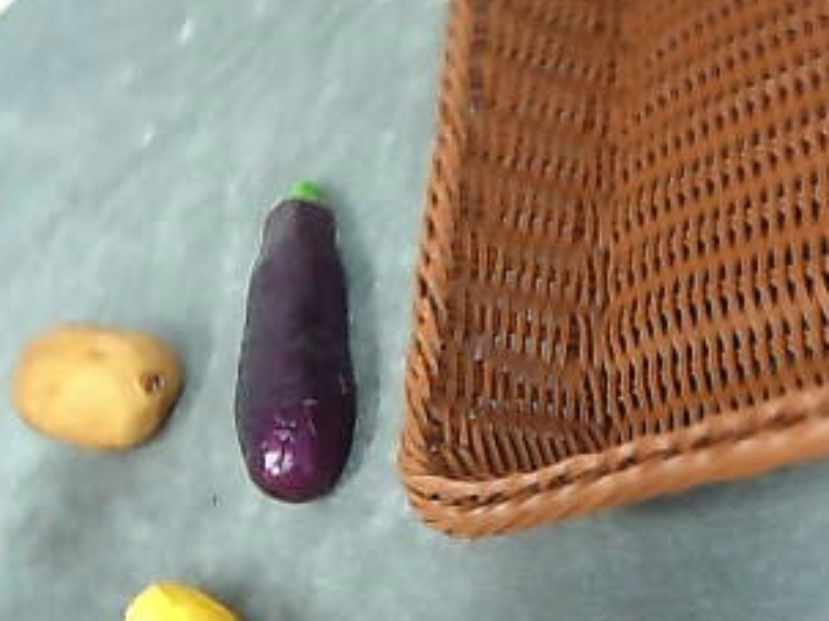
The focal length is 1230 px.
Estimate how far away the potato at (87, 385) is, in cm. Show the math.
True span ~ 7.0 cm
Endpoints: (18, 374), (174, 400)
Span in pixels = sqrt((174 - 18)**2 + (400 - 374)**2) = 158 px
Depth = focal length * true span / span in pixels = 1230 * 7.0 / 158 = 54.5 cm
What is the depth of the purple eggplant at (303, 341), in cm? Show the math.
True span ~ 4.0 cm
Endpoints: (244, 341), (348, 341)
Span in pixels = 348 - 244 = 104 px
Depth = focal length * true span / span in pixels = 1230 * 4.0 / 104 = 47.3 cm
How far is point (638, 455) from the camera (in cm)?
28.9
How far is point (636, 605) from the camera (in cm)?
34.9
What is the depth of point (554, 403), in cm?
36.6
